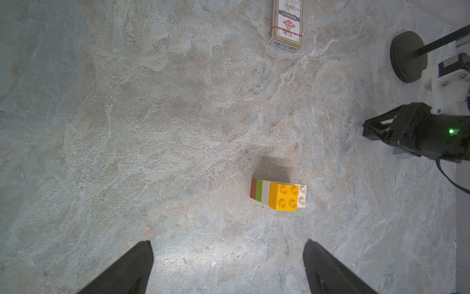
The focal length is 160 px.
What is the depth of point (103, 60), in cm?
21.7
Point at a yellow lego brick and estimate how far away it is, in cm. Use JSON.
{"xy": [283, 192], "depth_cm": 20.4}
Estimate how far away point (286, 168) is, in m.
0.294
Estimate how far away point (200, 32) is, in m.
0.255
